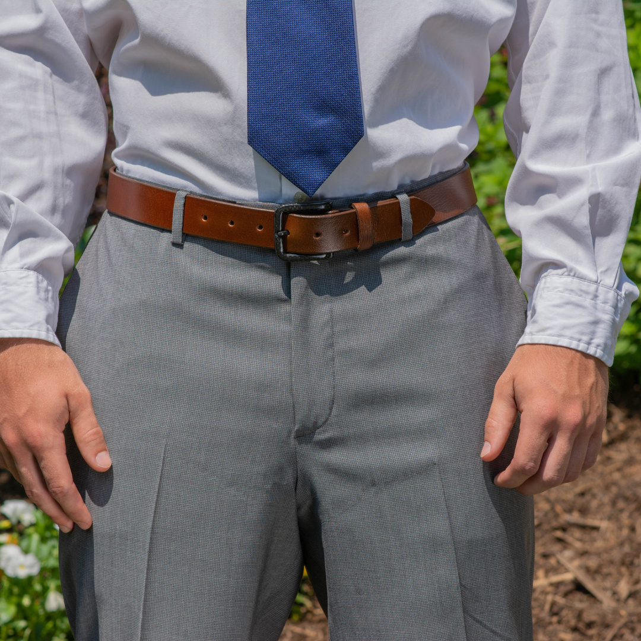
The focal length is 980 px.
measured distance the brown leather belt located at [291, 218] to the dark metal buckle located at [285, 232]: 1.5 centimetres
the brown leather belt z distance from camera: 87.1 centimetres
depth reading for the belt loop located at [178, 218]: 88.7 centimetres
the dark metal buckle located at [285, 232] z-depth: 86.8 centimetres
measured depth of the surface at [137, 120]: 90.0 centimetres
